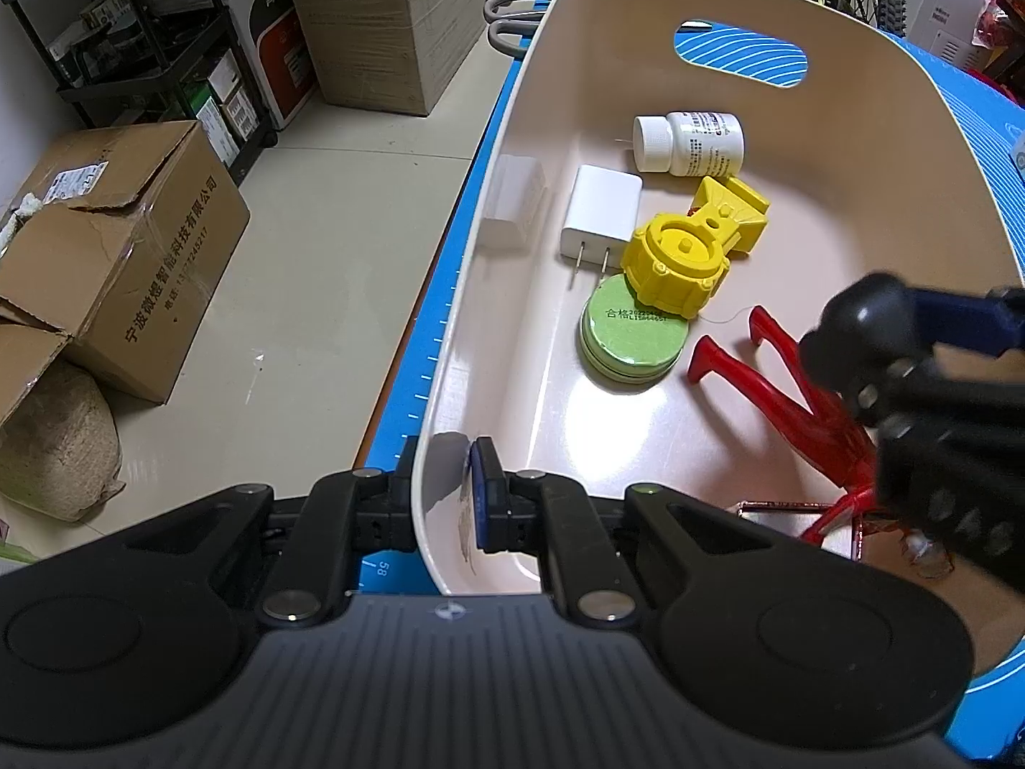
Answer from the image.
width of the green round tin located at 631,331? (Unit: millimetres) approx. 47 millimetres
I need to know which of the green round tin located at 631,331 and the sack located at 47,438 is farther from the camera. the sack
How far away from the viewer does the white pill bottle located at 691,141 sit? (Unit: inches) approx. 10 inches
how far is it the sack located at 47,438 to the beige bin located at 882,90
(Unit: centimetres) approx. 93 centimetres
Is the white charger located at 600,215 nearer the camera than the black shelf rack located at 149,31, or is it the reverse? the white charger
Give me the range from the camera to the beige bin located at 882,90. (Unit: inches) approx. 8 inches
